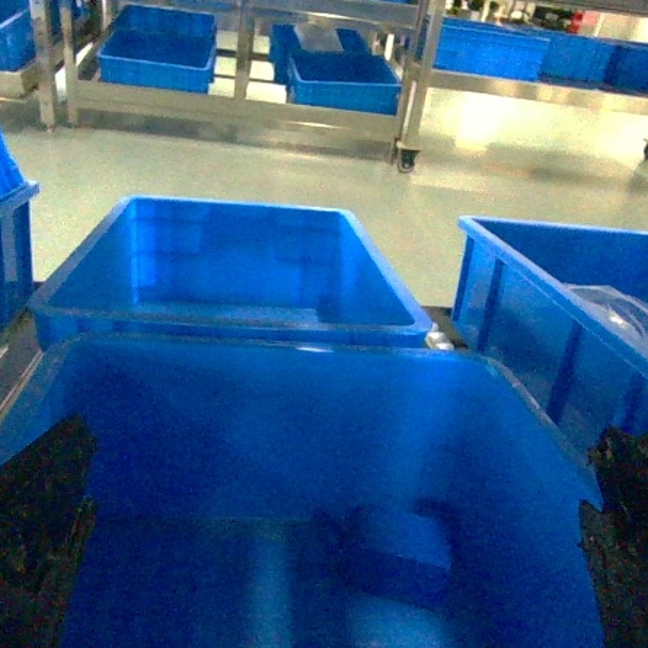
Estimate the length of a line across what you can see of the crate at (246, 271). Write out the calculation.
True span ≈ 32.9 cm
Opposite edges: (54, 272), (393, 271)
Span in the image = sqrt((393 - 54)^2 + (272 - 271)^2) = 339 px
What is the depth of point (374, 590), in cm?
42.1
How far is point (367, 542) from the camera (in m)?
0.413
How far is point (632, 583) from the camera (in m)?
0.084
